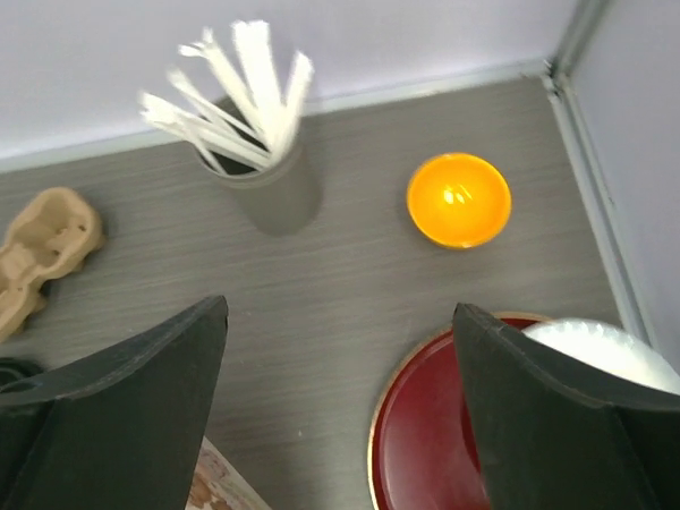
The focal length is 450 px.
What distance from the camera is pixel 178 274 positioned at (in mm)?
573

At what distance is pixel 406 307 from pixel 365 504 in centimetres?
21.7

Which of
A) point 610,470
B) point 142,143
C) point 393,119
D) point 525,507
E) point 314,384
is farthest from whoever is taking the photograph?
point 142,143

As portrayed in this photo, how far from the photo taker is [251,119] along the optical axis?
0.467 metres

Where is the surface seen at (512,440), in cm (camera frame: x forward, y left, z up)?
(9.4, -3.7, -4.0)

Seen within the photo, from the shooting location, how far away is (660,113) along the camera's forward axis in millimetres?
434

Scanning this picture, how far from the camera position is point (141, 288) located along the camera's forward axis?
574 mm

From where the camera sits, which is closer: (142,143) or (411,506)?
(411,506)

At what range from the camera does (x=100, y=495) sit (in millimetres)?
74

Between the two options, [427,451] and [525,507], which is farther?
[427,451]

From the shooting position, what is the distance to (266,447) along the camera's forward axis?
0.493m

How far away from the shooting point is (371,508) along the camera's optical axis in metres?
0.460

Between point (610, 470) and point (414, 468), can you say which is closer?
point (610, 470)

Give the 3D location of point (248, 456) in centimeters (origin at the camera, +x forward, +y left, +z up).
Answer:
(49.2, 10.2, -22.5)

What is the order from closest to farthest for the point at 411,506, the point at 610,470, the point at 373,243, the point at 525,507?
the point at 610,470
the point at 525,507
the point at 411,506
the point at 373,243

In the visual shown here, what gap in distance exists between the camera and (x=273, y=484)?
48.0 centimetres

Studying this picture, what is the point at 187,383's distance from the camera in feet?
0.367

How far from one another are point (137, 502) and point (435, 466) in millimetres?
434

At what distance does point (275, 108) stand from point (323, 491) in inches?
15.93

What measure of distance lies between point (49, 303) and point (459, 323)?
0.614m

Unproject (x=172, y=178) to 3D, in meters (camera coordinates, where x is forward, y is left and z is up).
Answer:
(0.620, 0.232, 0.106)

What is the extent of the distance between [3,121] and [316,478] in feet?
2.061

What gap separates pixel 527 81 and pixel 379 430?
0.491 metres
